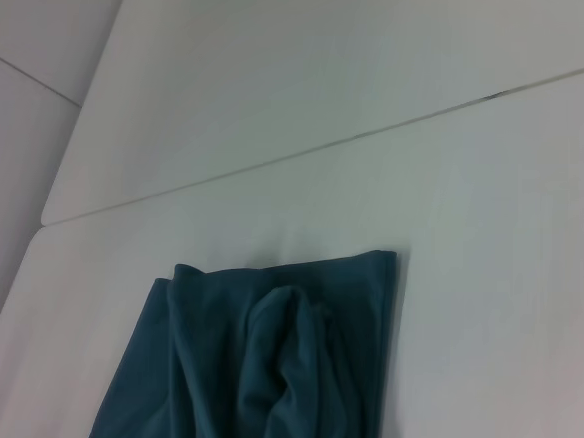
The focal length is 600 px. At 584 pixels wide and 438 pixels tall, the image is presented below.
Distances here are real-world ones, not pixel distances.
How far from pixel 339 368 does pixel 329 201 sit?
0.473ft

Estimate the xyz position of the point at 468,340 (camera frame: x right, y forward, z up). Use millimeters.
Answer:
(97, 334, -67)

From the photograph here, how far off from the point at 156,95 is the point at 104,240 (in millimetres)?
201

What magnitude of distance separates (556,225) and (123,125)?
0.62 metres

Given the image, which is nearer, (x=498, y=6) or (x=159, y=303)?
(x=498, y=6)

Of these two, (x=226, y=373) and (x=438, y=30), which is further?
(x=438, y=30)

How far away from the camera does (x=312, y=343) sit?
35.7cm

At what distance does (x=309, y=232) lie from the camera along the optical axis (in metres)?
0.46

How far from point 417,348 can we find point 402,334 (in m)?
0.01

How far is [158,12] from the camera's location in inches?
35.37

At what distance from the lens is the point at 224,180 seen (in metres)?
0.58

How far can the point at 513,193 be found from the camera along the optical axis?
0.35 metres

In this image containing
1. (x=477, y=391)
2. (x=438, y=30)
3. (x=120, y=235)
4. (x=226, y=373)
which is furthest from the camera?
(x=120, y=235)

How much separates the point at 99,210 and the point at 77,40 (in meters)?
0.38

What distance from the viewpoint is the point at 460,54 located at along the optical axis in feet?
1.41

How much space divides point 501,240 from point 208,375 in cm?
19.3

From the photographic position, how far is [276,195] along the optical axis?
1.679 feet

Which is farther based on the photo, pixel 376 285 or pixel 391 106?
pixel 391 106

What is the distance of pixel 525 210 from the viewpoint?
1.125 ft

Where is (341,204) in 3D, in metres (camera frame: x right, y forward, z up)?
(0.037, 0.452, 0.011)

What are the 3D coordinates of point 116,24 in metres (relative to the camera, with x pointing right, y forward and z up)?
(-0.289, 1.015, 0.321)

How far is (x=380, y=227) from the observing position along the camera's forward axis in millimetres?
415

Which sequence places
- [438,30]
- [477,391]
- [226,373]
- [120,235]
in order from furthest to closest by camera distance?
1. [120,235]
2. [438,30]
3. [226,373]
4. [477,391]
